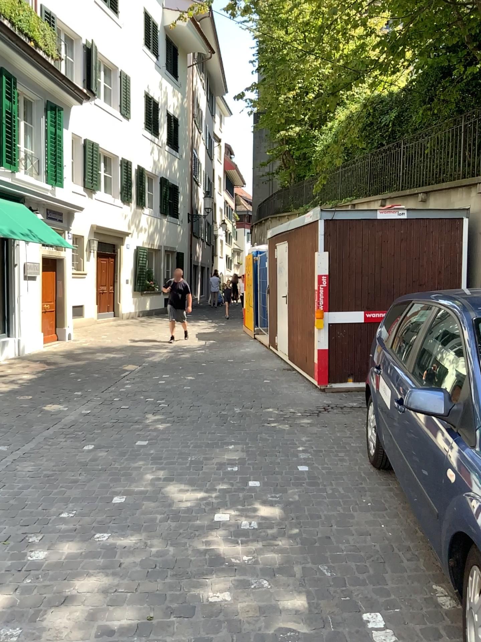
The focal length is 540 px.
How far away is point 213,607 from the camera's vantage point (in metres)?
2.54

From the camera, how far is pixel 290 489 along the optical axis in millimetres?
3982

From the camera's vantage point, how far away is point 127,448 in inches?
192

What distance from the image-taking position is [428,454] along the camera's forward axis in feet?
8.15

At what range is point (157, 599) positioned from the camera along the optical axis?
2.61 metres

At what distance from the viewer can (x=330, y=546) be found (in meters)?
3.12

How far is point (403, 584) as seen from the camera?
2.71 m

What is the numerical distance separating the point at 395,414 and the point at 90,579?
1.91 metres

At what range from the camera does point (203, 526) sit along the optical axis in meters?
3.40

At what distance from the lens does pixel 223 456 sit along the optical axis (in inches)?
183

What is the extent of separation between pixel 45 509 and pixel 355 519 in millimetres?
2104

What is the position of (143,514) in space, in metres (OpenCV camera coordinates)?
(-0.66, 1.30, 3.59)

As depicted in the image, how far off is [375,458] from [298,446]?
0.79 metres

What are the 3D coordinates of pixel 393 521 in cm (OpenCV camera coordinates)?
(97, 129, 343)

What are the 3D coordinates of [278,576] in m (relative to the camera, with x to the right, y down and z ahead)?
(0.19, 1.35, 2.81)
